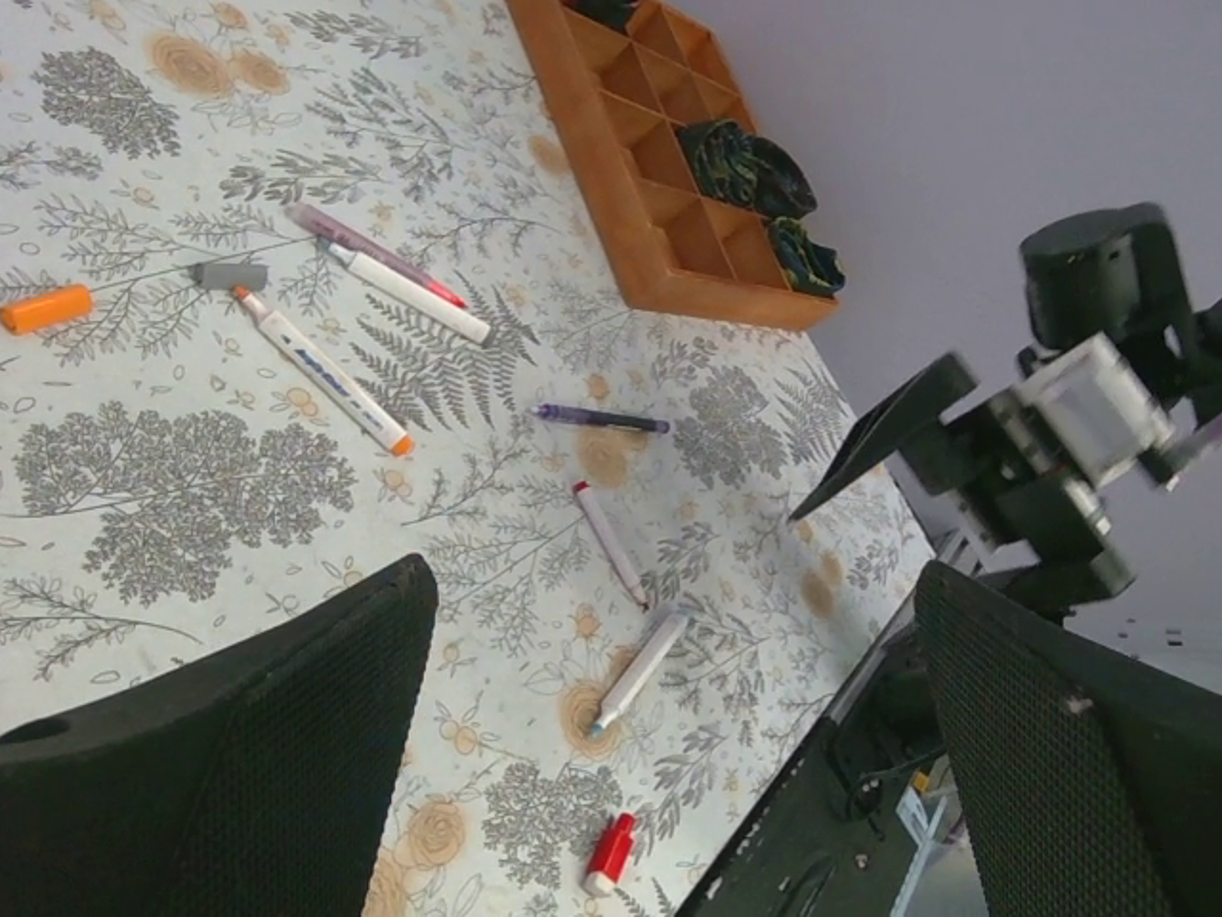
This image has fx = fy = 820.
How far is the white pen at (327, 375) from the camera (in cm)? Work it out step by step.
True size ≈ 11.2 cm
Edge pixels: (235, 287), (406, 451)
Size in the image = √((406 - 235)² + (451 - 287)²) = 237 px
Distance from the camera = focal length · true size / size in the image = 820 · 11.2 / 237 = 38.8 cm
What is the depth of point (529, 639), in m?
0.437
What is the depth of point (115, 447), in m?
0.331
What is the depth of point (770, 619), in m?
0.595
